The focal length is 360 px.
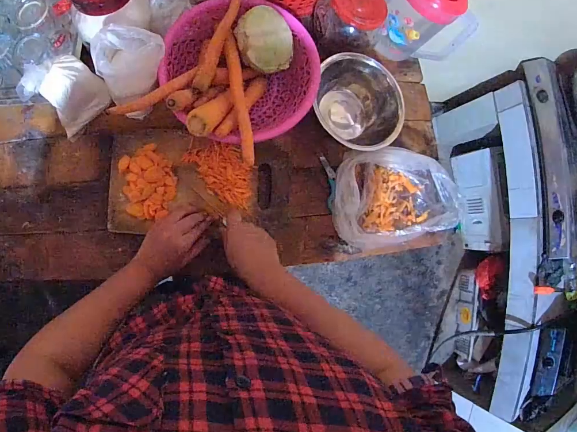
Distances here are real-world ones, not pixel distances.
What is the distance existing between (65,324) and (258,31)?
523 mm

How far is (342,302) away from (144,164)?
118.3 centimetres

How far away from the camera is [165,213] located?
54.6cm

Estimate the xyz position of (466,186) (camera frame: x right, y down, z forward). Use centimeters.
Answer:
(91.3, -12.9, 163.9)

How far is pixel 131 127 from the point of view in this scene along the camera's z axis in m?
0.559

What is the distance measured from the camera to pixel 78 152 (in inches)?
20.79

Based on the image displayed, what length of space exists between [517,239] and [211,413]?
1372 mm

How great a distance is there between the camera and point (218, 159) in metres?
0.566

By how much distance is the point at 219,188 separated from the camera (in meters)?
0.565

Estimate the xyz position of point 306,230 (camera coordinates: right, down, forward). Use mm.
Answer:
(32, 25, 633)

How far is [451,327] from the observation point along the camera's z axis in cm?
171.4

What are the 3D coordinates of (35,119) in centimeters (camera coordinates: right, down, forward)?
(-45.7, -17.5, 51.0)

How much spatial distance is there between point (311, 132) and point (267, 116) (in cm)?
8.2

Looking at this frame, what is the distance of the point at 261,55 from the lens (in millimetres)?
525

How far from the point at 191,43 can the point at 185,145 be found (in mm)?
194

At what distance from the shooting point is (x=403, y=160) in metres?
0.622

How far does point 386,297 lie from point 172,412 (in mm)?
1517

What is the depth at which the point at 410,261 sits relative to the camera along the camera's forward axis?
1635 millimetres
